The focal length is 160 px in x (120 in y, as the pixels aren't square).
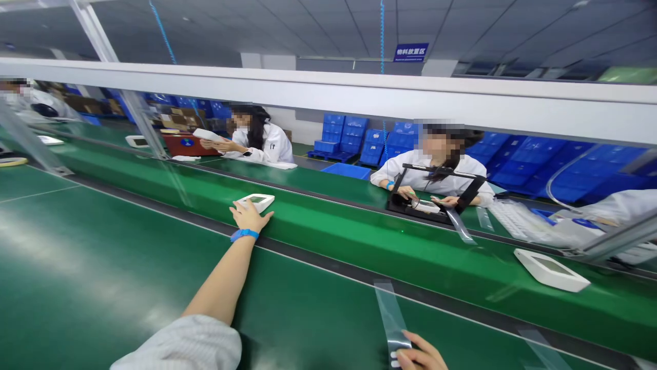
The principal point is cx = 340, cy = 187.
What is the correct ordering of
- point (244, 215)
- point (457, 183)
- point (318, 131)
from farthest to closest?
point (318, 131) → point (457, 183) → point (244, 215)

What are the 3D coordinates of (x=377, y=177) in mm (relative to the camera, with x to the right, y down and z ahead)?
(218, -75, 934)

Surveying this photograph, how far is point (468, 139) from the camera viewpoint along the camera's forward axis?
2.245 ft

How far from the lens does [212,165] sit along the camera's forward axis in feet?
3.618

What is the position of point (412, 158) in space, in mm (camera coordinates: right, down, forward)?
(389, -202, 867)

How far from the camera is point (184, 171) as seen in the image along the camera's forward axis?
1.086m

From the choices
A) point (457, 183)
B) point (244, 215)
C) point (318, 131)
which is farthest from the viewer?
point (318, 131)

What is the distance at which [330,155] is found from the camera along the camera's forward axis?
12.622ft

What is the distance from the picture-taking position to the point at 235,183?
1114 millimetres

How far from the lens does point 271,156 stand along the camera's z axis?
107.4cm

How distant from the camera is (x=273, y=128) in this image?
1061mm

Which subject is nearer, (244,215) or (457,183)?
(244,215)

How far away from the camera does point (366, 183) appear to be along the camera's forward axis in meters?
1.034

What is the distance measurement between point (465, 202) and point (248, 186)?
1265mm

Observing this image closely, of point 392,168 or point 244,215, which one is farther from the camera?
point 392,168

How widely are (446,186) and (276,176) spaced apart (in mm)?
1109

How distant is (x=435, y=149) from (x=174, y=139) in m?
1.564

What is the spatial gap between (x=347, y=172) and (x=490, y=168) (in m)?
3.598

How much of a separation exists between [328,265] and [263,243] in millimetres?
206

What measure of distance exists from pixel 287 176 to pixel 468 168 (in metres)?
1.104

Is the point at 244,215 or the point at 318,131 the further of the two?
the point at 318,131

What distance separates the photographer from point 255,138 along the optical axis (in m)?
1.026

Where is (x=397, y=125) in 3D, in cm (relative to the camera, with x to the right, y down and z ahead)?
(106.6, -153.2, 298.6)
